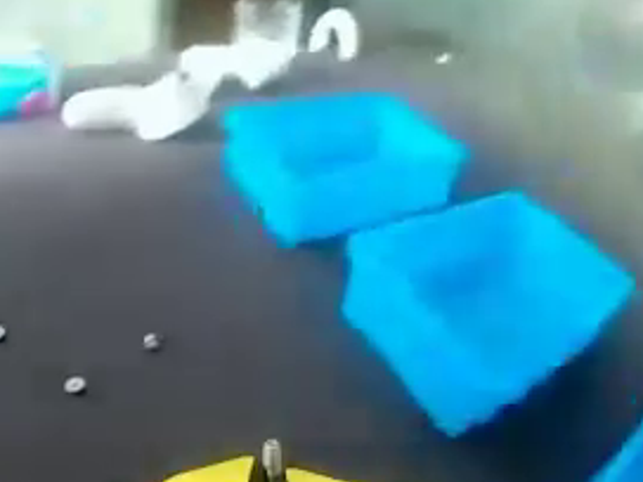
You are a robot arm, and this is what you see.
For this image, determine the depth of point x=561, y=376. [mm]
288 mm
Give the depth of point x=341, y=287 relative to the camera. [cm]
32.4 cm
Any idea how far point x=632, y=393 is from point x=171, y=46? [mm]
1698 mm
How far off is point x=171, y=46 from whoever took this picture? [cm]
160.1 cm
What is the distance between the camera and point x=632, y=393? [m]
0.283 m
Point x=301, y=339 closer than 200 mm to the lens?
no
